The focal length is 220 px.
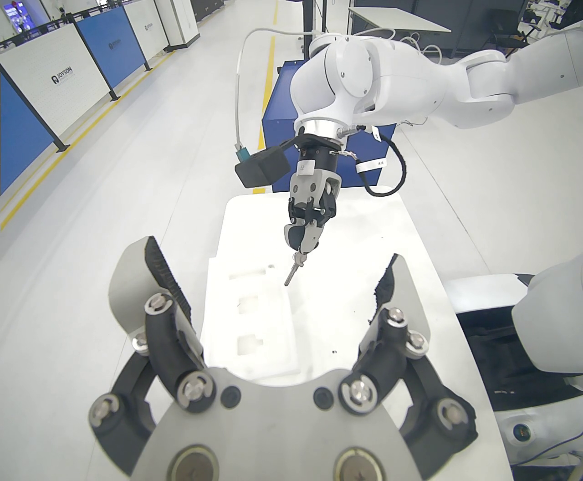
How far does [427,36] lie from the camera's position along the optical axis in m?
2.976

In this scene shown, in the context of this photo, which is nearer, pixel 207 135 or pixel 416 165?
pixel 416 165

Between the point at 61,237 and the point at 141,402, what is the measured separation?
7.463ft

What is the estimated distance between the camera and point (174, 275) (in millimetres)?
1329

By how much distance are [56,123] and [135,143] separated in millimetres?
1192

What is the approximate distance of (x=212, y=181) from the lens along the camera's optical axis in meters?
1.828

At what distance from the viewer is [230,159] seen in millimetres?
1984

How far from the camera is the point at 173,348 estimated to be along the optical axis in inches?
2.83

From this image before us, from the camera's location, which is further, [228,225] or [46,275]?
[46,275]

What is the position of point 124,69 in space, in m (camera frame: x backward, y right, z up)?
(-3.454, -2.639, 2.991)

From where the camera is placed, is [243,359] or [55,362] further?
[55,362]

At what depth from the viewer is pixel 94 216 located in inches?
67.80

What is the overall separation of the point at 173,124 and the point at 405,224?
2822 mm

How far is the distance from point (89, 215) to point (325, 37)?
219.9 cm

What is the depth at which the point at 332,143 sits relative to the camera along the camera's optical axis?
0.284m

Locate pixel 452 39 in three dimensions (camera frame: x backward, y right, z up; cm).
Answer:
(-297.2, 265.1, 313.2)

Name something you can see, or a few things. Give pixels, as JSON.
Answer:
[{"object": "key", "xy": [294, 268]}]

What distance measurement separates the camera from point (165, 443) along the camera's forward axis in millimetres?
50
